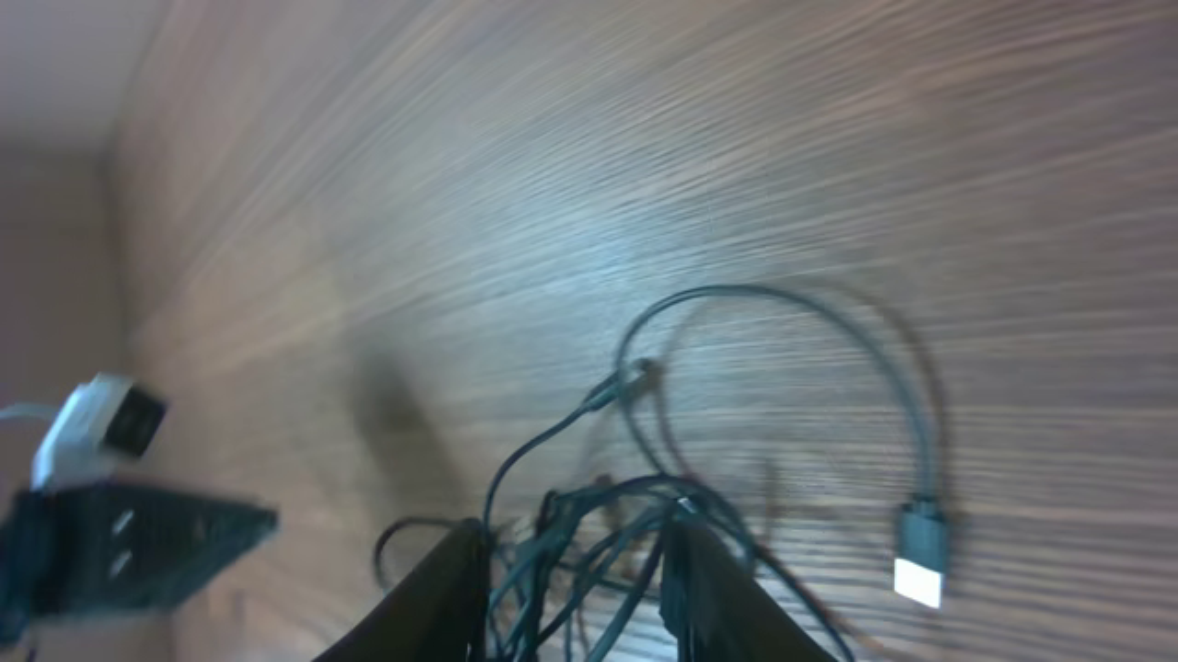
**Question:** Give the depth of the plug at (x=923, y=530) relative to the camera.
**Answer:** 18.5 centimeters

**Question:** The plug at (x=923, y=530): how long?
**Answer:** 3.4 centimeters

